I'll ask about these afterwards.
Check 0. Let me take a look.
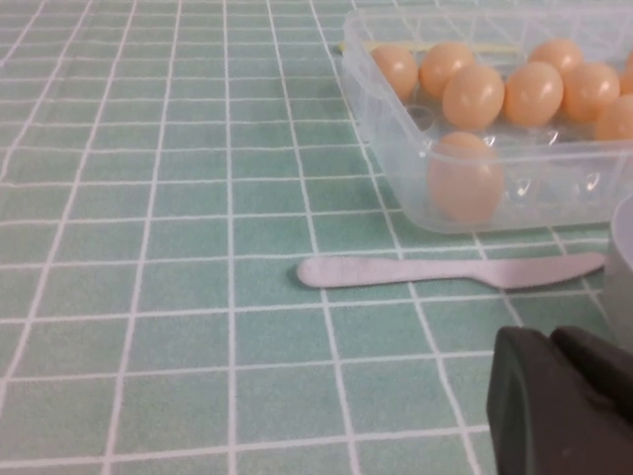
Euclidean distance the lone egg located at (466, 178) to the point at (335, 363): 12 cm
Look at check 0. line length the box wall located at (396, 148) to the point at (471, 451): 17 cm
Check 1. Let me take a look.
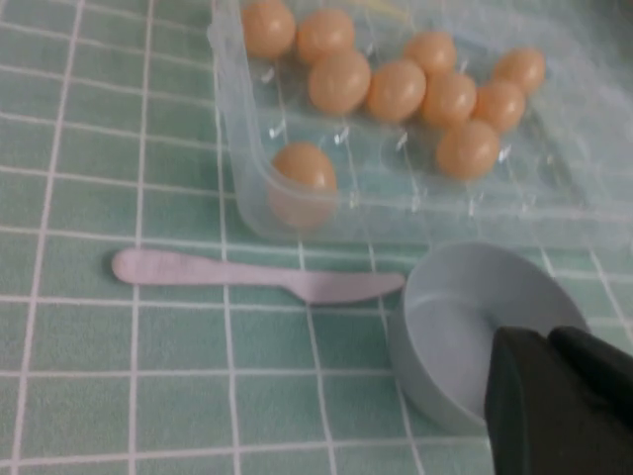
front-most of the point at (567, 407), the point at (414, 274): the point at (567, 407)
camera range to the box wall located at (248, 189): 33 cm
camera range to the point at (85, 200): 34 cm
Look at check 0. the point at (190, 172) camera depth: 40 cm
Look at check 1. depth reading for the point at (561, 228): 40 cm
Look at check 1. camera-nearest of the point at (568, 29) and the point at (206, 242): the point at (206, 242)
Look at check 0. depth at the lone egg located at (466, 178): 31 cm
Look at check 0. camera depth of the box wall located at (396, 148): 35 cm
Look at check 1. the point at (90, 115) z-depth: 37 cm
